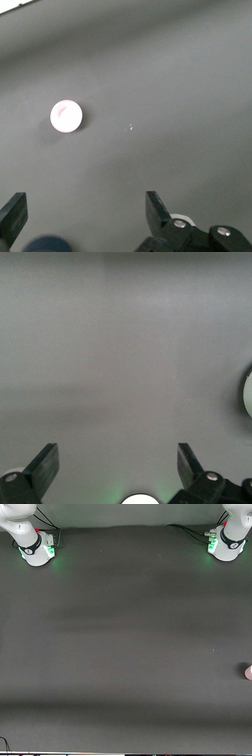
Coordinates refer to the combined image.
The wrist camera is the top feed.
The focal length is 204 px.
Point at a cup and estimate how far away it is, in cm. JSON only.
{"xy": [65, 116], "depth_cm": 54.1}
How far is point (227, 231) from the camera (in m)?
0.095
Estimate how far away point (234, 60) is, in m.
0.646
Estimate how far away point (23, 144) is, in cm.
57.3
